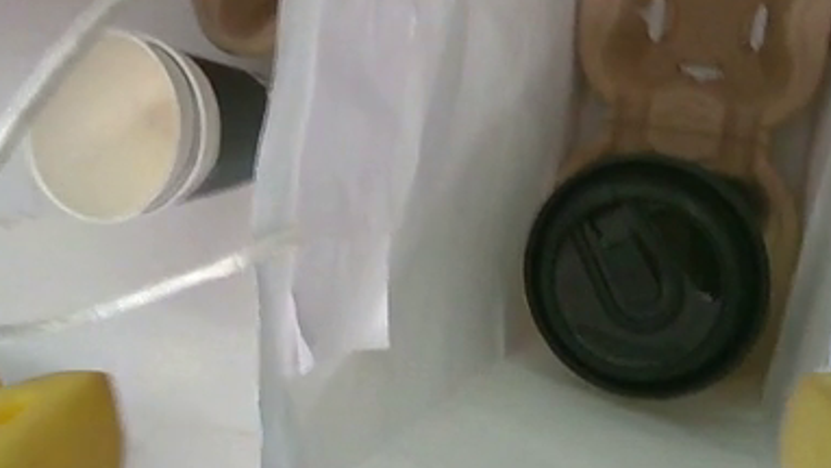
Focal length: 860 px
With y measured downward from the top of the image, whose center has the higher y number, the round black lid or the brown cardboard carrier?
the round black lid
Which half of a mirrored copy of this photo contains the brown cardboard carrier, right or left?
left
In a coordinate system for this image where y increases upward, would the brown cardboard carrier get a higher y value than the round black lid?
yes
